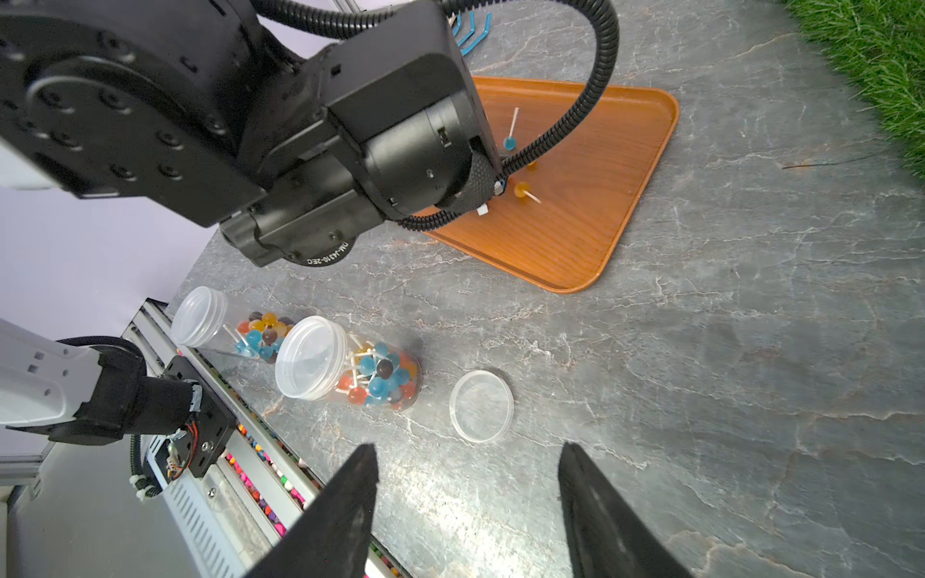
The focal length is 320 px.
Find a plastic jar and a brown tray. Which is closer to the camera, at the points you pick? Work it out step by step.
Plastic jar: pixel (332, 366), depth: about 22.5 cm
Brown tray: pixel (550, 242), depth: about 31.5 cm
Comparison: 22.5 < 31.5
Closer: plastic jar
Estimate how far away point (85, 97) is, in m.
0.090
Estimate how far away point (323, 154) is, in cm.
13.3
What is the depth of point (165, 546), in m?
0.371
